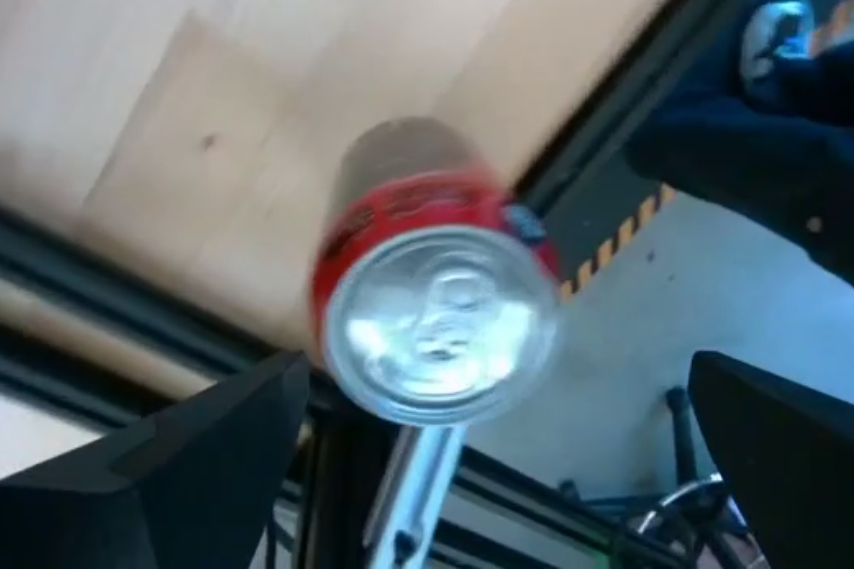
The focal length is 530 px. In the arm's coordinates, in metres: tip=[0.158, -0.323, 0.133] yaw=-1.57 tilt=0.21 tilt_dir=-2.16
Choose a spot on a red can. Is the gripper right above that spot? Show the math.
Red can: at (435, 325)
Where the gripper would land: (478, 329)
Gap right in the picture: about -0.010 m
Gap up in the picture: about 0.001 m
Picture right, in the arm's axes = (cos(yaw), sin(yaw)) = (cos(-1.57), sin(-1.57)) = (0.001, -1.000)
Picture up, in the arm's axes = (-sin(yaw), cos(yaw)) = (1.000, 0.001)
Move = gap right * picture right + gap up * picture up = -0.010 * (0.001, -1.000) + 0.001 * (1.000, 0.001) = (0.001, 0.010) m
New position = tip + move = (0.158, -0.323) + (0.001, 0.010) = (0.159, -0.313) m
Distance to move = sqrt(0.001^2 + 0.010^2) = 0.010 m
Lined up (within 0.02 m)? 0.010 < 0.02, so yes
